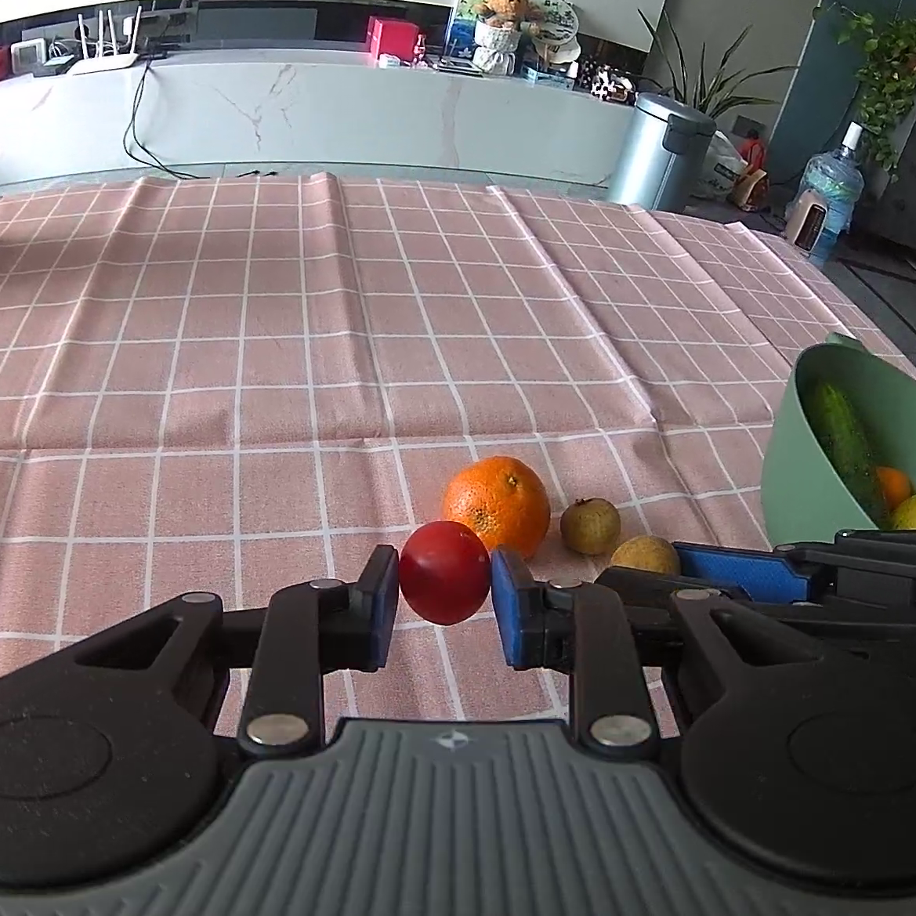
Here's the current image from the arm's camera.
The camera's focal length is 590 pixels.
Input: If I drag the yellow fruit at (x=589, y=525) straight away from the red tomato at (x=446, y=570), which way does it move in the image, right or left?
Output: Right.
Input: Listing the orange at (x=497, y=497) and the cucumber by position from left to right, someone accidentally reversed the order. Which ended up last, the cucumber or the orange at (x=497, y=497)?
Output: The orange.
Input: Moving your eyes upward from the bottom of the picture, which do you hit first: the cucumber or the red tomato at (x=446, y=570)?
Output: The red tomato.
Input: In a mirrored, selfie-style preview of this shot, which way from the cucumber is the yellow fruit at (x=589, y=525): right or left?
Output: Right.
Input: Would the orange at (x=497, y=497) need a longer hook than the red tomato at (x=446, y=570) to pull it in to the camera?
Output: Yes.
